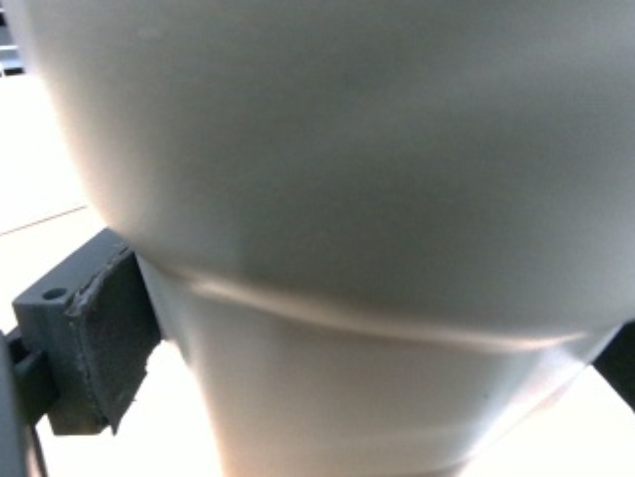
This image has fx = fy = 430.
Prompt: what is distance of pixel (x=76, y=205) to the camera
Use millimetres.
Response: 269

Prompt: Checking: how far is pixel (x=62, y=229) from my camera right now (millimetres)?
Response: 256

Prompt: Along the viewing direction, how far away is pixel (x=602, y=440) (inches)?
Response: 6.7

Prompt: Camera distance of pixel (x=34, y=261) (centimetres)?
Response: 23.2

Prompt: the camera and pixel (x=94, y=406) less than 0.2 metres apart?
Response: yep

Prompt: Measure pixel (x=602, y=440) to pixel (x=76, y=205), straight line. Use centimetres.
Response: 30.0

